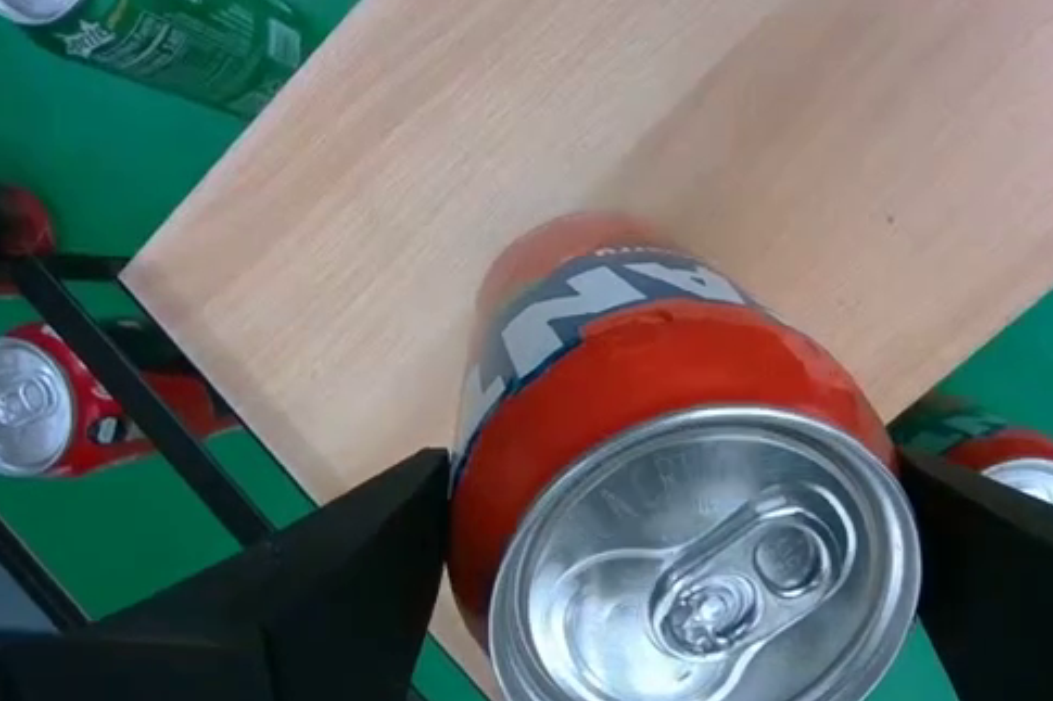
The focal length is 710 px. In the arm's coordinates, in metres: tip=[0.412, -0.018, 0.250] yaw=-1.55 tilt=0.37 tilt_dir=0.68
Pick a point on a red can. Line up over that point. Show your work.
Red can: pixel (40, 419)
Spot straight below the gripper: (684, 483)
Error right in the picture ≈ -0.265 m
Error up in the picture ≈ -0.016 m (measured in the arm's xy plane; from this camera angle, the point appears above the landing spot)
Picture right, in the arm's axes = (cos(yaw), sin(yaw)) = (cos(-1.55), sin(-1.55)) = (0.021, -1.000)
Picture up, in the arm's axes = (-sin(yaw), cos(yaw)) = (1.000, 0.021)
Move = error right × picture right + error up × picture up = -0.265 × (0.021, -1.000) + (-0.016) × (1.000, 0.021) = (-0.022, 0.265) m
Goal = tip + move = (0.412, -0.018) + (-0.022, 0.265) = (0.390, 0.247) m
Length of the move = √((-0.022)² + 0.265²) = 0.266 m
Already lined up (within 0.02 m)? 0.266 ≥ 0.02, so no
